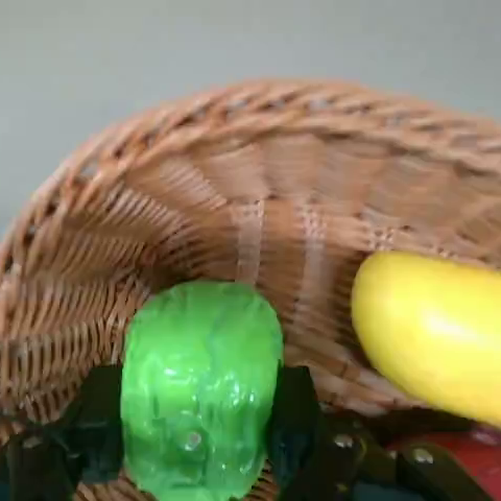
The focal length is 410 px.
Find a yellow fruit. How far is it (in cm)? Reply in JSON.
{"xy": [463, 336], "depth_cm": 14.7}
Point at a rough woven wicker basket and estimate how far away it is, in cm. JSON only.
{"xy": [266, 185], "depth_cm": 17.9}
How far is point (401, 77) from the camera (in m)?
0.205
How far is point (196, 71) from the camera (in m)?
0.204
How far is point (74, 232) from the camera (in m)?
0.151
